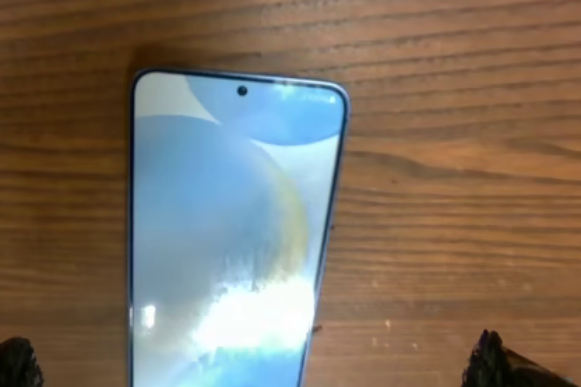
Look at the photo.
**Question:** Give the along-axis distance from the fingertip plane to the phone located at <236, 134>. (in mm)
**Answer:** 78

